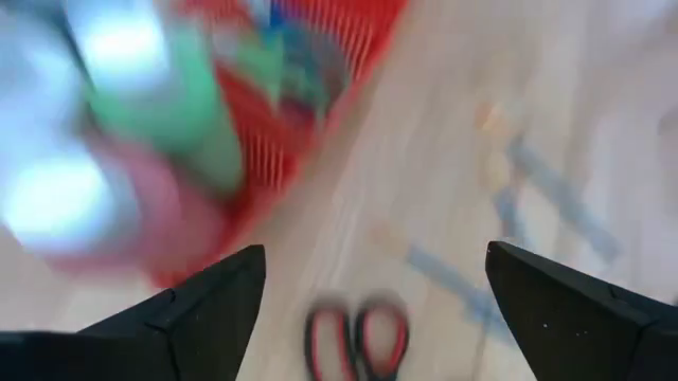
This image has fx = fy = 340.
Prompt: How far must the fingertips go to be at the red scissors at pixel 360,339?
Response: 16.3 centimeters

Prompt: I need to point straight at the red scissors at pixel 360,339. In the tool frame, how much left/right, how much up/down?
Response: right: 0.3 centimeters / down: 12.8 centimeters

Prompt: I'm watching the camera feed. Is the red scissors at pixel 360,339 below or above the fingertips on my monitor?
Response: below

